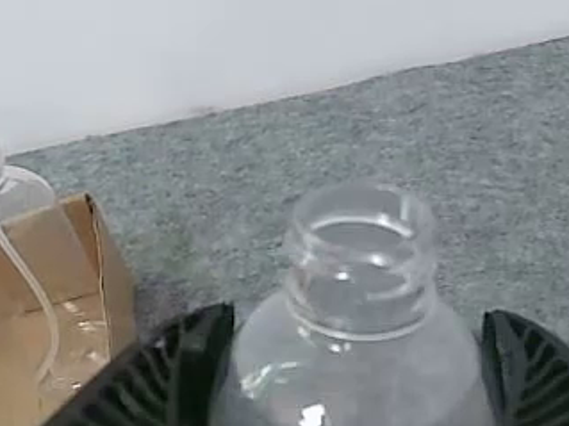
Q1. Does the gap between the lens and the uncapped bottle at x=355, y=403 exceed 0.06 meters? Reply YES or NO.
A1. YES.

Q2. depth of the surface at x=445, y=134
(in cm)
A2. The surface at x=445, y=134 sits about 41.4 centimeters away.

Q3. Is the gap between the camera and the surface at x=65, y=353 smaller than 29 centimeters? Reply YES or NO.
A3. NO.

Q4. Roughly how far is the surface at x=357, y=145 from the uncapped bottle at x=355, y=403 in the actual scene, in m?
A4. roughly 0.318 meters

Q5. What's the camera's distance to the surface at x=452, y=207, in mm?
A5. I'd say 373 millimeters.

